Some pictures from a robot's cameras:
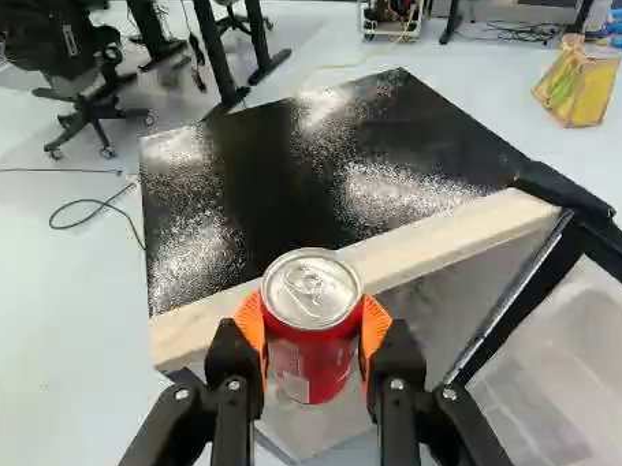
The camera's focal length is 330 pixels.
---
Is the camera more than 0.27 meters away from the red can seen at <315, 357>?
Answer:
No
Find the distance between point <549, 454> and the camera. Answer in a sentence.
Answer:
I'd estimate 0.411 meters.
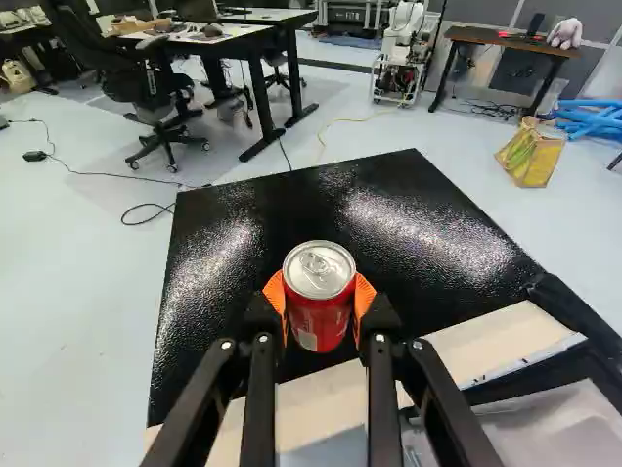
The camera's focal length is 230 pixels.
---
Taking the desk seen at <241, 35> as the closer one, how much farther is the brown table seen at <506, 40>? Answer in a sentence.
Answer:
Depth difference is 0.465 meters.
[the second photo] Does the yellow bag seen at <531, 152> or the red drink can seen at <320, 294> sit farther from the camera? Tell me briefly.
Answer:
Farther: the yellow bag
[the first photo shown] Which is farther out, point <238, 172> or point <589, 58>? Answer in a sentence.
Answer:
That's point <589, 58>.
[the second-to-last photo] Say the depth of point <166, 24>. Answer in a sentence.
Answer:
It's roughly 3.478 meters from the lens.
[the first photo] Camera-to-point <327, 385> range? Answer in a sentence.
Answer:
It's about 0.198 meters away.
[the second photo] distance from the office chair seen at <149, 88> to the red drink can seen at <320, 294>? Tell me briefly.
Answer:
About 1.898 meters, straight-line.
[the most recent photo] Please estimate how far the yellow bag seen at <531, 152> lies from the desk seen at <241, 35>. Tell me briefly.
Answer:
Roughly 2.056 meters in a straight line.
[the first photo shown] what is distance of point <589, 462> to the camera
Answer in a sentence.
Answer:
That's 0.359 meters.
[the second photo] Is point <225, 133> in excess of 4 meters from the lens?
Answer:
No
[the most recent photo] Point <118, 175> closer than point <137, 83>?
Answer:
No
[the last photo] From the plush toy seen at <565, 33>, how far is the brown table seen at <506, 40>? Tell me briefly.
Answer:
roughly 0.420 meters
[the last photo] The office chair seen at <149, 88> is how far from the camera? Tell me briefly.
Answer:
1.483 meters from the camera.
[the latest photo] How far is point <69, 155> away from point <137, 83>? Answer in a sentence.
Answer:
They're about 1.303 meters apart.
